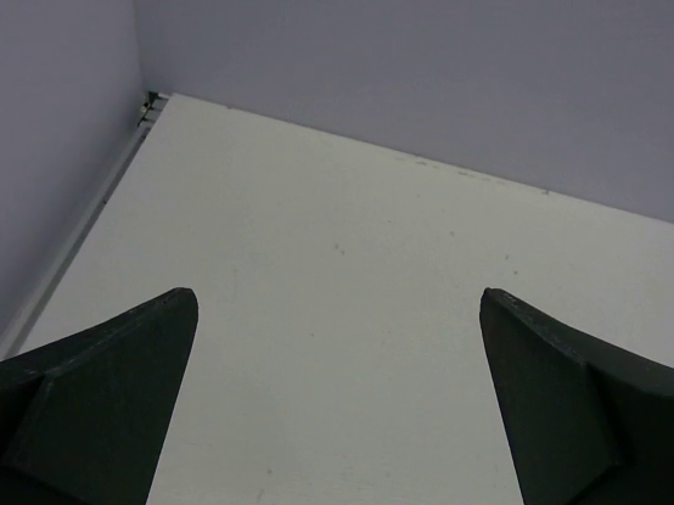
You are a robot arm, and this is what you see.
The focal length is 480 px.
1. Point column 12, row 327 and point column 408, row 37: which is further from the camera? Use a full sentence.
Looking at point column 12, row 327 and point column 408, row 37, the one further back is point column 408, row 37.
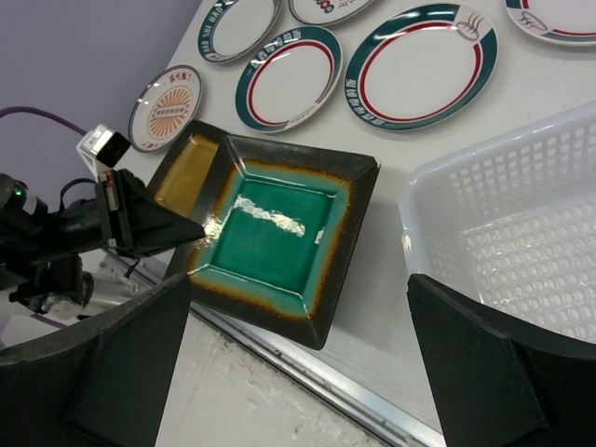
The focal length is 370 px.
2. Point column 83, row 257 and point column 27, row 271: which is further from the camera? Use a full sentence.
Looking at point column 83, row 257 and point column 27, row 271, the one further back is point column 83, row 257.
